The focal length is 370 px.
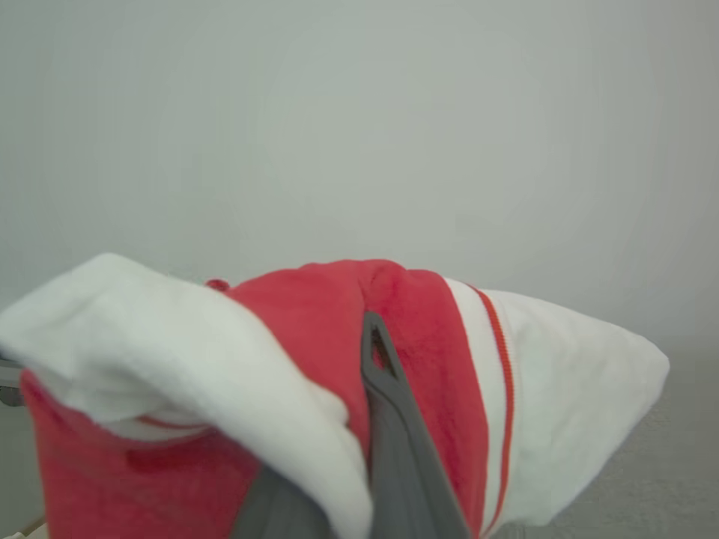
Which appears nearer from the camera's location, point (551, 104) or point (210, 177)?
point (551, 104)

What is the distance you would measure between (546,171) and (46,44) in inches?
34.17

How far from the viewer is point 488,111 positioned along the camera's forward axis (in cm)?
57.3

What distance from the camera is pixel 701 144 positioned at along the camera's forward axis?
1.778ft

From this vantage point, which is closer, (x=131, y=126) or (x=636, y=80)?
(x=636, y=80)

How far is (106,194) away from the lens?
711 mm

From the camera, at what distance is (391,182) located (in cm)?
63.1

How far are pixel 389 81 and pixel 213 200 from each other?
14.52 inches

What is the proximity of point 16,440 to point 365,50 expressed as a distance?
0.98 meters

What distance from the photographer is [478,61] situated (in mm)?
552

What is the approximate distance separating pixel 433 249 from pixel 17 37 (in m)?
0.82

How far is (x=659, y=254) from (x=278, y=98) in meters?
0.68

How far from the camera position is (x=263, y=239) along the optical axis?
0.70m

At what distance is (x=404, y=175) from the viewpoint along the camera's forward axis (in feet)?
2.05

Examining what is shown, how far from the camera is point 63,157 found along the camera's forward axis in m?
0.70

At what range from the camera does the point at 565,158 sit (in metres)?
0.58

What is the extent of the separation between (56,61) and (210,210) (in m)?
0.36

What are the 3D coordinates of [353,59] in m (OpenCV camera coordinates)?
(-0.011, -0.317, 0.576)

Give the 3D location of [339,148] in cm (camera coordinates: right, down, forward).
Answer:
(-3.4, -19.9, 62.3)

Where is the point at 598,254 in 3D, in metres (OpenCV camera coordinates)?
(0.407, -0.025, 0.624)
